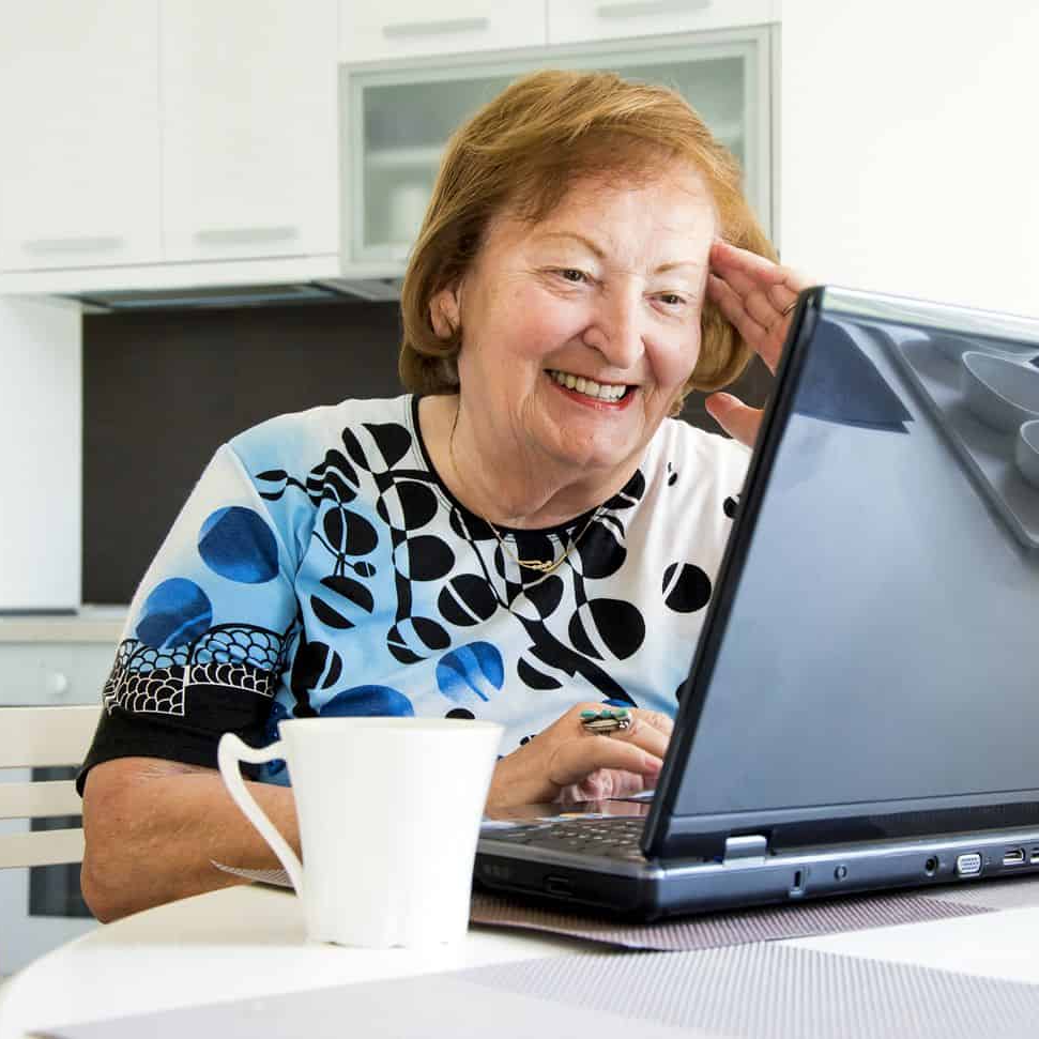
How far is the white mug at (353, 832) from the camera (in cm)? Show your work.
Endpoints: (217, 768), (495, 768)
True size ~ 12.1 cm
Size in pixels = 495 - 217 = 278 px
Focal length ~ 1570 px
Distance from the camera = focal length * true size / size in pixels = 1570 * 12.1 / 278 = 68.3 cm
